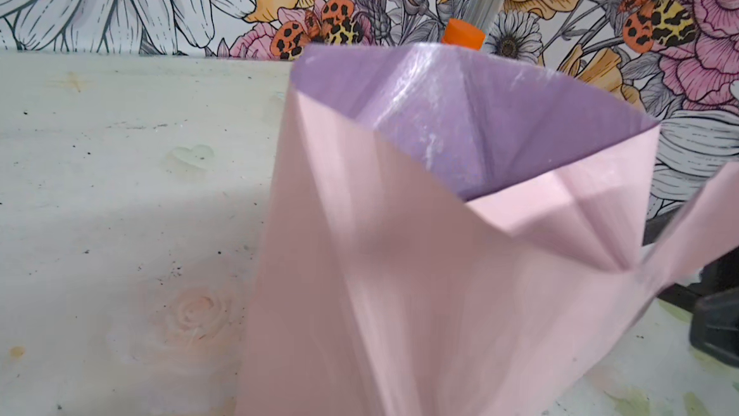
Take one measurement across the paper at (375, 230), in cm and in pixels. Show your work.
Actual size ≈ 8.4 cm
Edges: (281, 127), (541, 414)
Size in pixels = √((541 - 281)² + (414 - 127)²) = 387 px
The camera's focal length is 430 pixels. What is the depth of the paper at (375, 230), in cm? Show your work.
Distance = focal length · actual size / size in pixels = 430 · 8.4 / 387 = 9.3 cm
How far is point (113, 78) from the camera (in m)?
0.412
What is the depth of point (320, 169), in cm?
8.6
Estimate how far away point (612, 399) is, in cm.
32.7
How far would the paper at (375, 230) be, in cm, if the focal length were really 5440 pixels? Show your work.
Distance = focal length · actual size / size in pixels = 5440 · 8.4 / 387 = 118.1 cm
